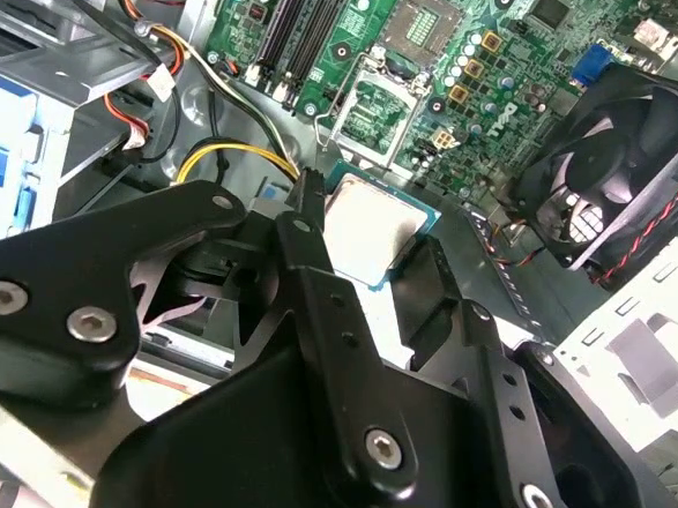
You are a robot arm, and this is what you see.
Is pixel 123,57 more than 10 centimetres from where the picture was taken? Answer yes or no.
Yes
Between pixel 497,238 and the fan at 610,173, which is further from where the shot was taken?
pixel 497,238
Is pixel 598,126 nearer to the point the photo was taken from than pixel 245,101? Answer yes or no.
Yes
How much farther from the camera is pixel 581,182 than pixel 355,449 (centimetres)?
17.8
